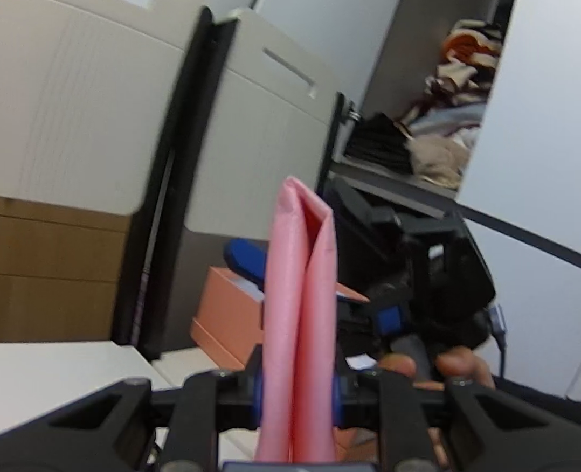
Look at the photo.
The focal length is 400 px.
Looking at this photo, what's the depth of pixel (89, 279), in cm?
Pixel (89, 279) sits about 92.7 cm away.
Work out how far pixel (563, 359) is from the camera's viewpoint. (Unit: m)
About 0.510 m.
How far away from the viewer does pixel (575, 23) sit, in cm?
Depth: 56.1 cm.
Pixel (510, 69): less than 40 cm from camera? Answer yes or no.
No
